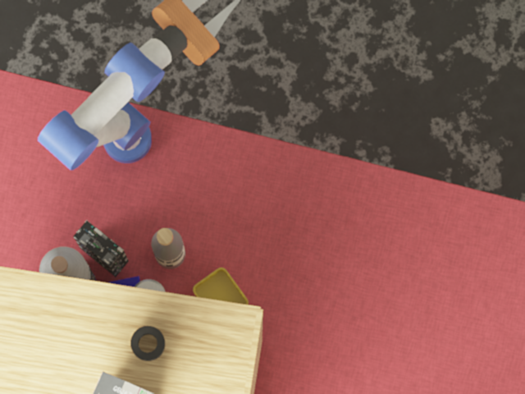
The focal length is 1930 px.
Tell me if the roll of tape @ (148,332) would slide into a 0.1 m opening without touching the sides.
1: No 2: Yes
2
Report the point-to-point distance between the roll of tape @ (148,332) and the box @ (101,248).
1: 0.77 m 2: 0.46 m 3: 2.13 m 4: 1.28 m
2
